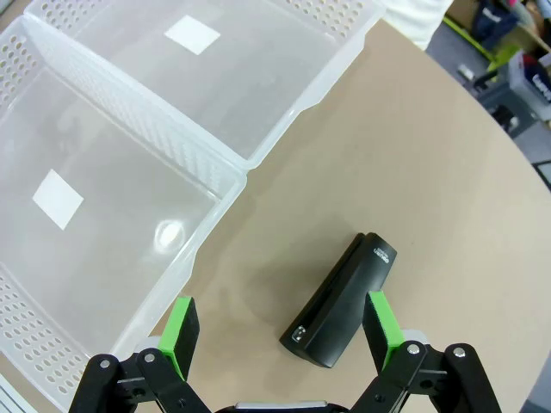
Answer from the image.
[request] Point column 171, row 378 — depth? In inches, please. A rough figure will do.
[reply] Roughly 3in from the viewpoint.
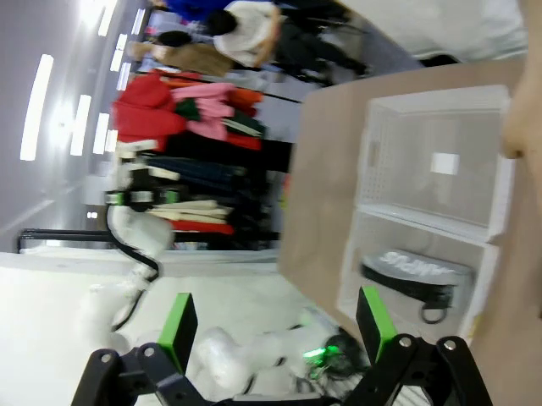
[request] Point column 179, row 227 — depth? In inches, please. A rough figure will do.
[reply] Roughly 76in from the viewpoint.
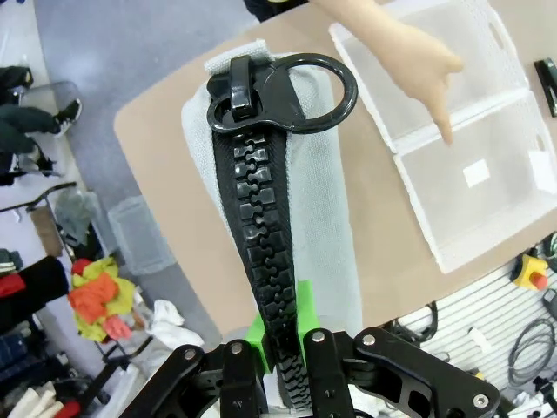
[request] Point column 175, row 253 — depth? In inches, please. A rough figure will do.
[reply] Roughly 23in from the viewpoint.
